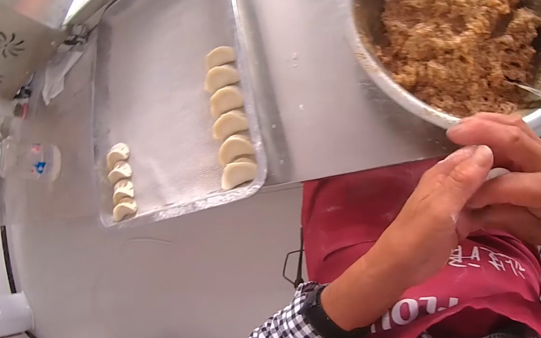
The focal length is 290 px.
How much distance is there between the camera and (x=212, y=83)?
39.2 centimetres

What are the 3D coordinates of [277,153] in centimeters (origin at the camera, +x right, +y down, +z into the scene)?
(1.1, -2.2, 41.8)

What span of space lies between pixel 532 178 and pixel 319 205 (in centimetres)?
31.1

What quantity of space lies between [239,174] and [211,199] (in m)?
0.050

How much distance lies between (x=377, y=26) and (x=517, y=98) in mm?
193

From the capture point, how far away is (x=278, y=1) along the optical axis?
0.396 meters

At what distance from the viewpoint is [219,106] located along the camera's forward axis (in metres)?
0.386

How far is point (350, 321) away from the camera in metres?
0.202

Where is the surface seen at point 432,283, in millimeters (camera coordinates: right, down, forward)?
(160, 117, 242)

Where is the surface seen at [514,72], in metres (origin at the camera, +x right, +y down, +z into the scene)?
(0.276, -0.112, 0.232)

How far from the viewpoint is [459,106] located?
0.254m

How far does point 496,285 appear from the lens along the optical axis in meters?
0.212

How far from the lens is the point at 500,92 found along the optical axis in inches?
9.56

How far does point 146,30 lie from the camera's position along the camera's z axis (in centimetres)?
48.8

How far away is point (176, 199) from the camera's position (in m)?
0.428
